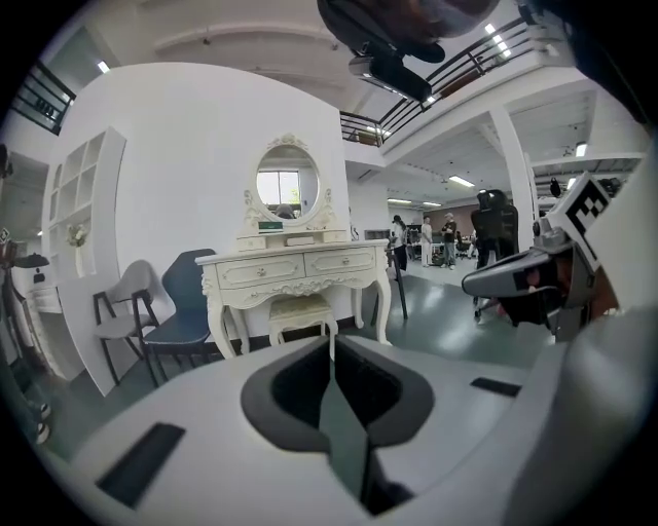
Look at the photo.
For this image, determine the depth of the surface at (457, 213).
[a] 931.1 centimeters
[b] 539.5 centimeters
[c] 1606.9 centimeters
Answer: b
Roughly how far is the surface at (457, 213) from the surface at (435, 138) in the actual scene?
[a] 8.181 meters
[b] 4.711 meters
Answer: b
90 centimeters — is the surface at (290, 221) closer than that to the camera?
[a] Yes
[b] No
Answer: b
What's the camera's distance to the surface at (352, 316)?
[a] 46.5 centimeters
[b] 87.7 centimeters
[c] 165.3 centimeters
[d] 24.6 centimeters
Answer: c
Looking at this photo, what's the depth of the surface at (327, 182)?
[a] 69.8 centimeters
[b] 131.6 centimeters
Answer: b
